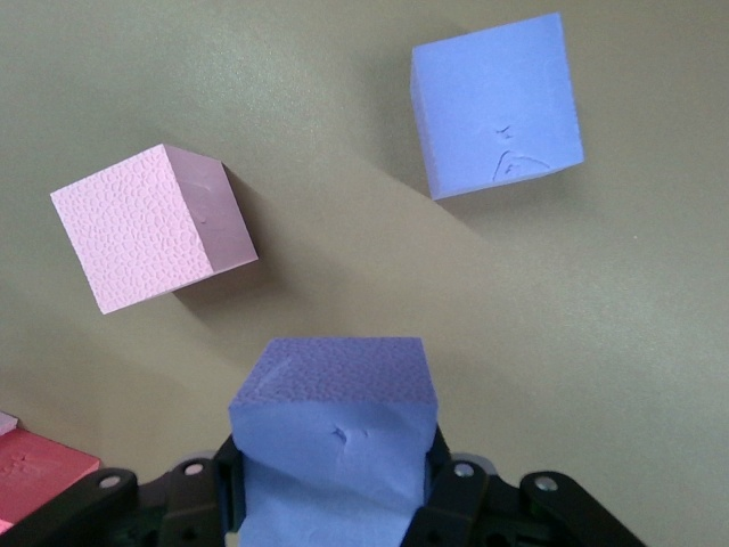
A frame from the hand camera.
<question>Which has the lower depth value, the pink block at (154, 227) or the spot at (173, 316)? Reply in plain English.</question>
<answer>The pink block at (154, 227) and the spot at (173, 316) differ in depth, and the closer of them is the pink block at (154, 227).</answer>
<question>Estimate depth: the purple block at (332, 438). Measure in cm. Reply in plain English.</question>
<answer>From the look of it, the purple block at (332, 438) is 12.7cm from the camera.</answer>
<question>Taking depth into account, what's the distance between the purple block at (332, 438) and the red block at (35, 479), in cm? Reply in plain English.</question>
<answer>The distance separating the purple block at (332, 438) and the red block at (35, 479) is roughly 23.5cm.</answer>
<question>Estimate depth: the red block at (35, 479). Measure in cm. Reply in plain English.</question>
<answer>Relative to the camera, the red block at (35, 479) sits at a depth of 25.6cm.</answer>
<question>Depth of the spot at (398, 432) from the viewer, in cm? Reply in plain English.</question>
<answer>The distance between the lens and the spot at (398, 432) is 12.6cm.</answer>
